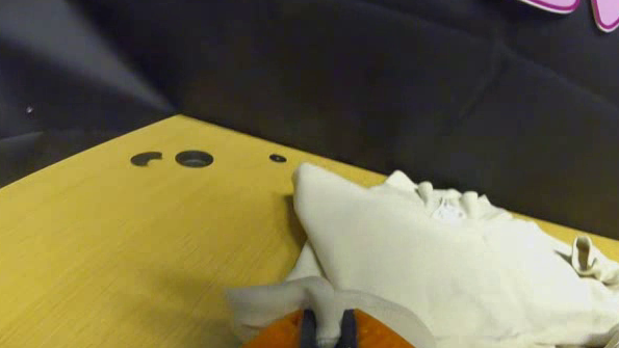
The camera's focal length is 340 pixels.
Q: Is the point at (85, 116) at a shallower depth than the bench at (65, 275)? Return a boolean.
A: false
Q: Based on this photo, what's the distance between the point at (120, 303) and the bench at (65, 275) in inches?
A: My estimate is 2.4 in.
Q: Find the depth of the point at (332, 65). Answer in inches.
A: Maybe 15.7 in.
